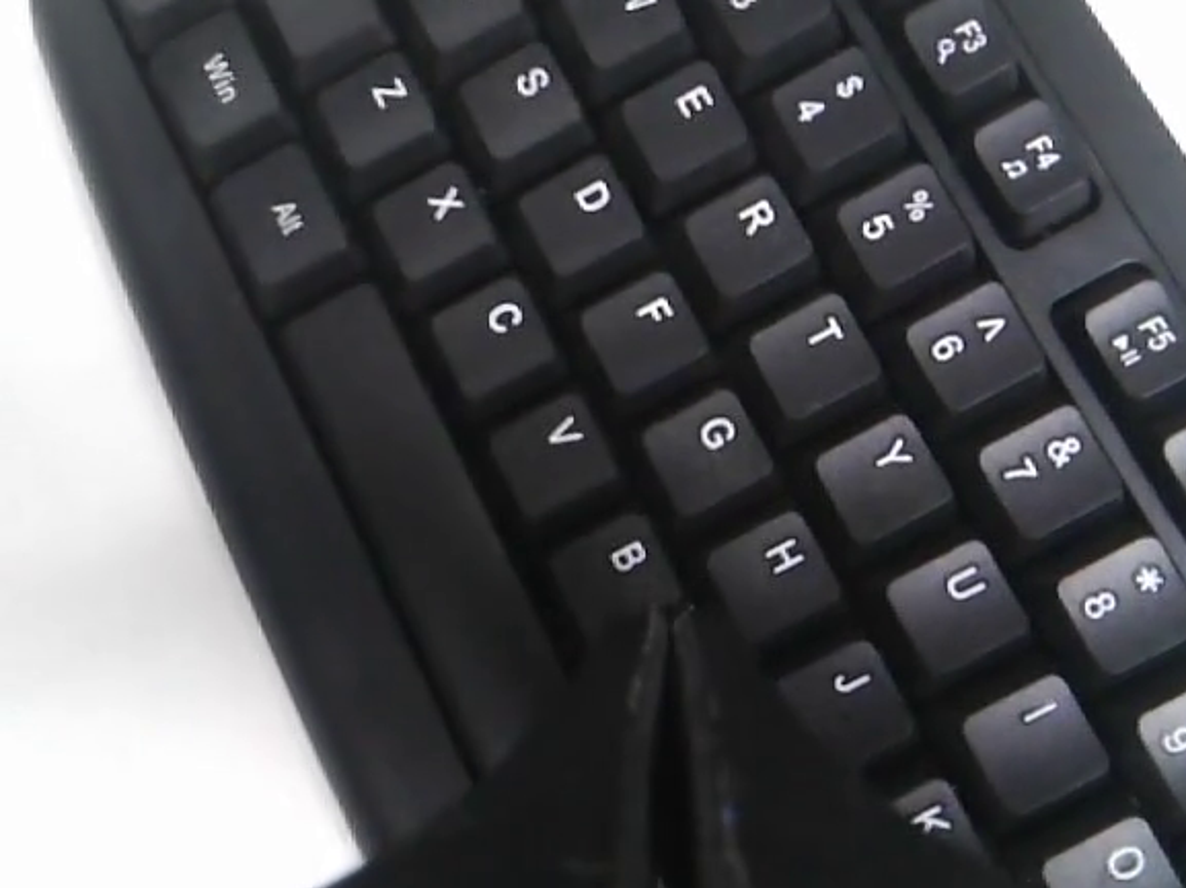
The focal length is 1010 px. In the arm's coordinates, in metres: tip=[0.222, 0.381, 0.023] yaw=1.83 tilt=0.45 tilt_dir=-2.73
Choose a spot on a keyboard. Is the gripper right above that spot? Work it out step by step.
Keyboard: at (843, 323)
Where the gripper would land: (674, 716)
Offset right in the image ≈ 0.022 m
Offset up in the image ≈ 0.053 m
Image right, in the arm's axes = (cos(yaw), sin(yaw)) = (cos(1.83), sin(1.83)) = (-0.256, 0.967)
Image up, in the arm's axes = (-sin(yaw), cos(yaw)) = (-0.967, -0.256)
Move = offset right * image right + offset up * image up = 0.022 * (-0.256, 0.967) + 0.053 * (-0.967, -0.256) = (-0.057, 0.008) m
Goal = tip + move = (0.222, 0.381) + (-0.057, 0.008) = (0.165, 0.389) m
Length of the move = sqrt((-0.057)^2 + 0.008^2) = 0.058 m
Lined up (within 0.02 m)? 0.058 >= 0.02, so no
